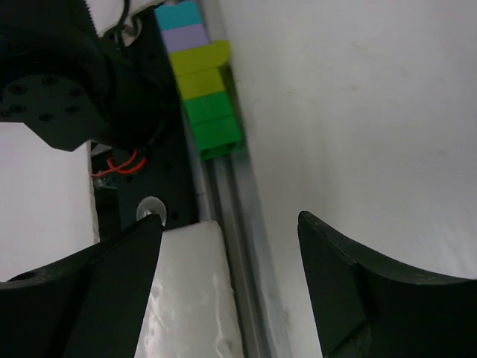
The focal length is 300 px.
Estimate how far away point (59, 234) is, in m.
0.287
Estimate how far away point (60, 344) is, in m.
0.068
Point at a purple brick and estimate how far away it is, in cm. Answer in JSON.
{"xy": [191, 36], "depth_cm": 22.1}
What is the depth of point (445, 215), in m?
0.164
